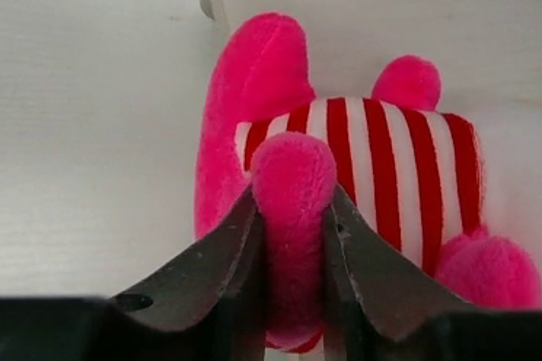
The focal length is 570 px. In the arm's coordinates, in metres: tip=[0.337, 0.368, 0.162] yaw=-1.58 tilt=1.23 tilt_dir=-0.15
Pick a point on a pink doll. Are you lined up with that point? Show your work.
Pink doll: pixel (427, 175)
Spot straight below the gripper: (296, 198)
Gap right in the image ≈ 0.044 m
Gap up in the image ≈ 0.011 m
Image right, in the arm's axes = (cos(yaw), sin(yaw)) = (cos(-1.58), sin(-1.58)) = (-0.009, -1.000)
Image up, in the arm's axes = (-sin(yaw), cos(yaw)) = (1.000, -0.009)
Move = gap right × image right + gap up × image up = 0.044 × (-0.009, -1.000) + 0.011 × (1.000, -0.009) = (0.011, -0.044) m
Target = tip + move = (0.337, 0.368) + (0.011, -0.044) = (0.348, 0.324) m
Distance to move = √(0.011² + (-0.044)²) = 0.045 m
Lined up (within 0.02 m)? 0.045 ≥ 0.02, so no
